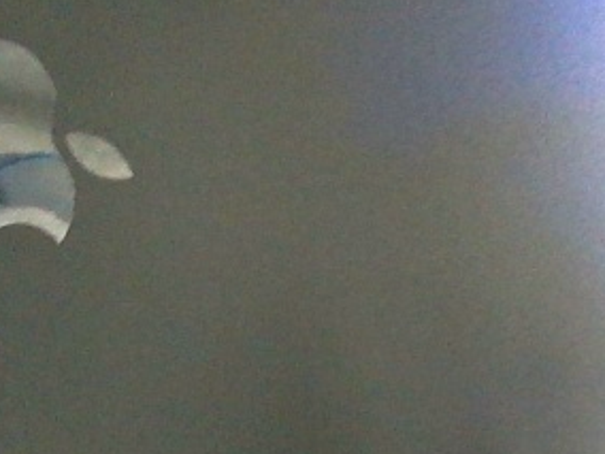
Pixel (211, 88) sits 0.101 m from the camera.
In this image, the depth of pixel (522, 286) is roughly 0.095 m.
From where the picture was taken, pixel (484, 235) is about 0.096 m away.
